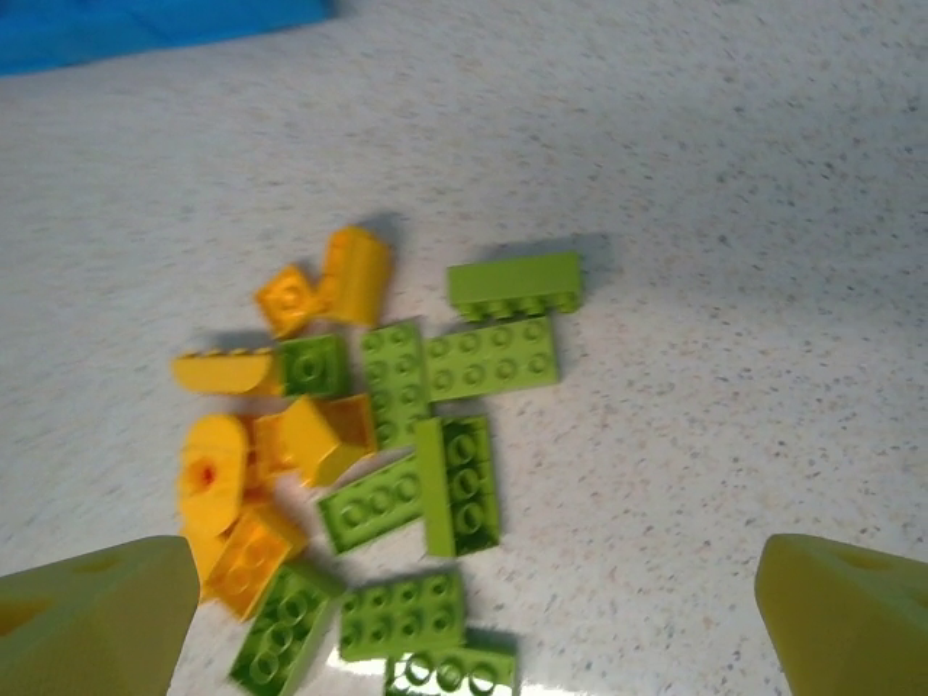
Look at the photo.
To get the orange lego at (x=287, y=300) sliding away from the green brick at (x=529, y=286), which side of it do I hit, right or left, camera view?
Right.
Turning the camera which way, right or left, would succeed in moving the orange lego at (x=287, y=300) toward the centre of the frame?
Left.
